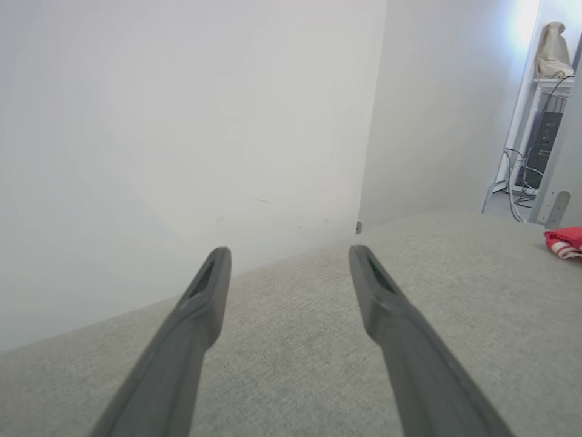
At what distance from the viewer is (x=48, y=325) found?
350 mm

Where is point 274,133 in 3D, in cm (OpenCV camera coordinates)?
(-2.7, -14.0, 48.2)

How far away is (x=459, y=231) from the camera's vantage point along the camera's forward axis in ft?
1.34

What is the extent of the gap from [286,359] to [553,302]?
24.3cm

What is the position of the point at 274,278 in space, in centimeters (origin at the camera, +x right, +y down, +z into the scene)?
(-1.5, 5.7, 28.9)

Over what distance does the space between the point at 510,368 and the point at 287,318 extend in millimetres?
150

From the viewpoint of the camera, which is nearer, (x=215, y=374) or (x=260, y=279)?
(x=215, y=374)

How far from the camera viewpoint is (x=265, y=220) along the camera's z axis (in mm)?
523

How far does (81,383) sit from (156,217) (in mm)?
248

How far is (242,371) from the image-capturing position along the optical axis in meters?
0.19

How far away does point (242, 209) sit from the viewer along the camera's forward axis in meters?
0.49

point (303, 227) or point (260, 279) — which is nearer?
point (260, 279)

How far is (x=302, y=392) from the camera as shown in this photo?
0.567 ft

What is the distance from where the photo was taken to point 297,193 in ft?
1.82

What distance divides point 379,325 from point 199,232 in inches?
15.76

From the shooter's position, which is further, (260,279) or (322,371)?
(260,279)

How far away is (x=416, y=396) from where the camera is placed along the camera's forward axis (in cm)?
6.2
